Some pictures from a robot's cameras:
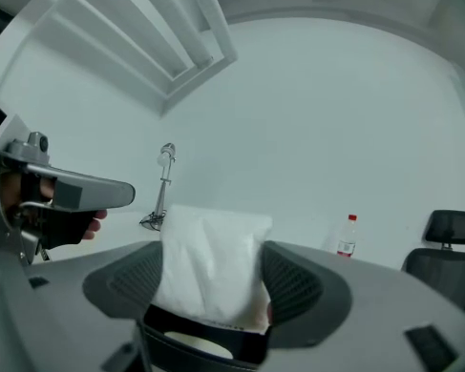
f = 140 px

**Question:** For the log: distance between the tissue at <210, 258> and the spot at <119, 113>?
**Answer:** about 930 mm

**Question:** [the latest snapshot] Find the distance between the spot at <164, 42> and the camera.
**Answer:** about 621 mm

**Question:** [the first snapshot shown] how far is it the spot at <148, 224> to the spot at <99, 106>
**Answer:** about 678 mm

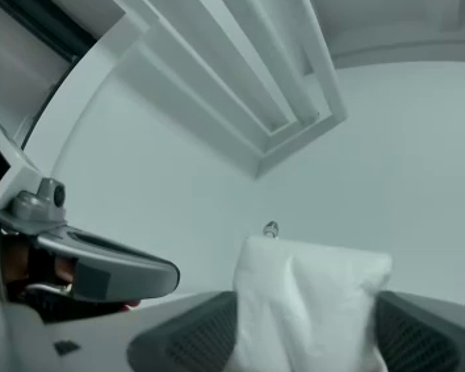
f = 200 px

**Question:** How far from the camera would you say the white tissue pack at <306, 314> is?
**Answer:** about 77 mm

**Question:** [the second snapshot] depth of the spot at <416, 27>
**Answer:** about 1008 mm

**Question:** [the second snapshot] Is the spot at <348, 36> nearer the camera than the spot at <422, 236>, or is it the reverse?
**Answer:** the spot at <422, 236>

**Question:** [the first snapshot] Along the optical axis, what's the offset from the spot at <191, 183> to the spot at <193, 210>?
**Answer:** about -695 mm

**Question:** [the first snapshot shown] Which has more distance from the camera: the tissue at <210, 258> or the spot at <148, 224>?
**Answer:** the spot at <148, 224>

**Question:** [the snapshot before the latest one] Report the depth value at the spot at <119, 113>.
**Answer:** about 606 mm

